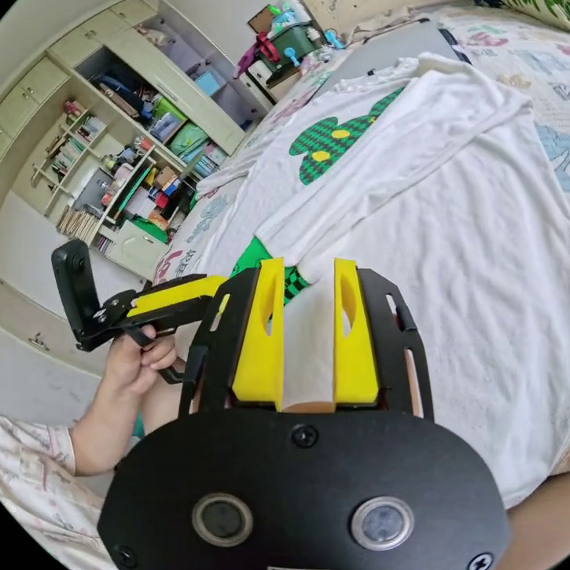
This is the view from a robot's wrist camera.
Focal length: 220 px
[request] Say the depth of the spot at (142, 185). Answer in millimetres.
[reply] Roughly 2548 millimetres.
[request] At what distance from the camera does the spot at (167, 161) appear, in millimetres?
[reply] Roughly 2406 millimetres.
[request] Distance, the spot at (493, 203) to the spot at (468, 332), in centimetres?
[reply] Roughly 14.1 centimetres.
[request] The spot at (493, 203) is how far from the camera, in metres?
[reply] Roughly 0.156 metres.
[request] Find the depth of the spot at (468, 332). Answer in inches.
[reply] Roughly 5.7 inches.
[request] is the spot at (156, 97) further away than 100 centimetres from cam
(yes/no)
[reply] Yes.
